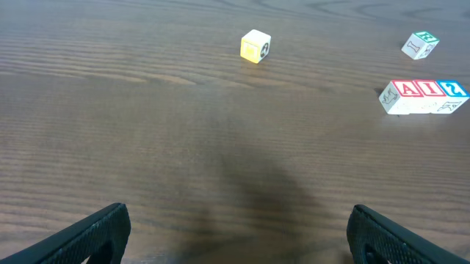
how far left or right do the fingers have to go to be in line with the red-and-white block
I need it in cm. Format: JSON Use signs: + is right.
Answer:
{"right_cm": 20.3}
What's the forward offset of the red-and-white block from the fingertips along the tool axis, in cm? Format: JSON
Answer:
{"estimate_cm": 19.7}
